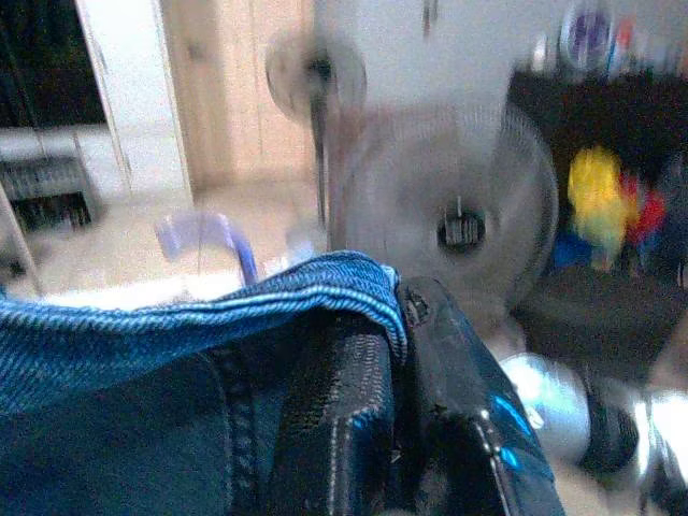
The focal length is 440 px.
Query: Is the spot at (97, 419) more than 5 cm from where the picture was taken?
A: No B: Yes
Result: B
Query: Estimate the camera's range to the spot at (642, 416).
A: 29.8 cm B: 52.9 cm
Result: A
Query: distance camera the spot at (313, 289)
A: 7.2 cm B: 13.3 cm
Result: A
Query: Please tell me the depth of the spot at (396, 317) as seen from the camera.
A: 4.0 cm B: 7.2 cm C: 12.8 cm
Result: B
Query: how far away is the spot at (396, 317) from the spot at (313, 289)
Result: 1.4 cm
